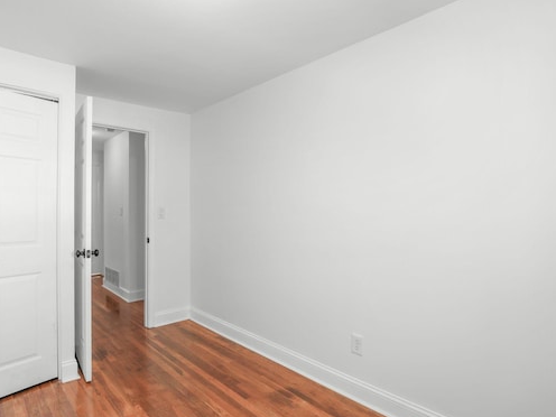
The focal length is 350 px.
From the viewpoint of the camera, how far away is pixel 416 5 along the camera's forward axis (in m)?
2.13

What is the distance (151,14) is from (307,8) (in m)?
0.93

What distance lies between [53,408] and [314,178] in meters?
2.51

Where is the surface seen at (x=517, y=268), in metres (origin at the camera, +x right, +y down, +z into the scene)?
(1.23, 0.31, 1.87)

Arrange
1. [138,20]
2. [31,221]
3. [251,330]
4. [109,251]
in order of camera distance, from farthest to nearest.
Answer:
1. [109,251]
2. [251,330]
3. [31,221]
4. [138,20]

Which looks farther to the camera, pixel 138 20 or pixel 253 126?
pixel 253 126

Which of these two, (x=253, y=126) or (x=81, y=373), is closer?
(x=81, y=373)

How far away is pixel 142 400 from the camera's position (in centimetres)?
237

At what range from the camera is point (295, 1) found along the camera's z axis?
80.3 inches

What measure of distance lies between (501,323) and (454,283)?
30 cm

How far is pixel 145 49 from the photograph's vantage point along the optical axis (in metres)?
2.56

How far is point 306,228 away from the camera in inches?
116

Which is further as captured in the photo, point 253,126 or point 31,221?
point 253,126

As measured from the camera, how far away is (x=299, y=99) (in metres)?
3.00

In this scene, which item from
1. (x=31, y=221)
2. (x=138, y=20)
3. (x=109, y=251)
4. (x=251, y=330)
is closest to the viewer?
(x=138, y=20)

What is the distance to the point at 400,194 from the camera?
7.68 feet

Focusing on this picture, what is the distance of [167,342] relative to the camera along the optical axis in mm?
3475

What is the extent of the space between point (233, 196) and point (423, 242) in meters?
2.02

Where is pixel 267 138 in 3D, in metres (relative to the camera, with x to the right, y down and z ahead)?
(-0.11, -0.66, 3.32)

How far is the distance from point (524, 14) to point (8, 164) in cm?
332

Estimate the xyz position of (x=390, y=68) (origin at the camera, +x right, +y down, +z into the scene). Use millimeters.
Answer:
(744, -928, 2405)

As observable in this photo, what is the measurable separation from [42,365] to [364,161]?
2.89 meters

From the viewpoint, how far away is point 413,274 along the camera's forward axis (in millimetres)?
2269
